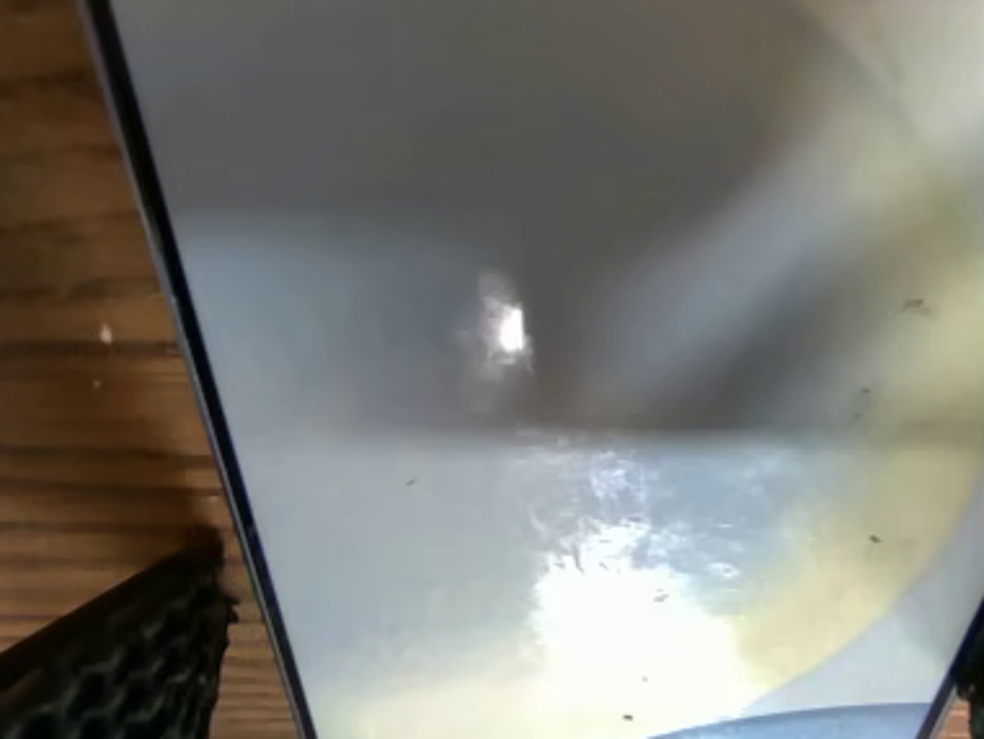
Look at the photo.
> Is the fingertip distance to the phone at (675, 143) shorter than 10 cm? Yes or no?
Yes.
